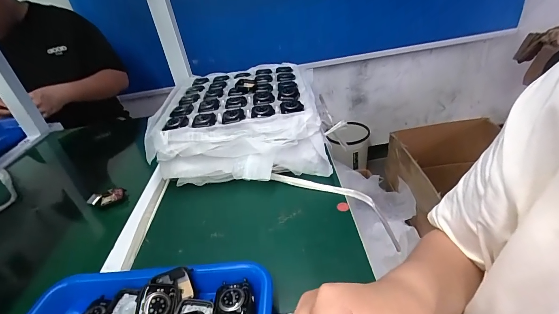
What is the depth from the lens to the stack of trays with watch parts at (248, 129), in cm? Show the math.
Edges: (145, 133), (321, 123)
True size across the line of sight: about 32.5 cm
Size in pixels = sqrt((321 - 145)^2 + (133 - 123)^2) = 176 px
Focal length: about 290 px
Depth = focal length * true size / size in pixels = 290 * 32.5 / 176 = 53.6 cm
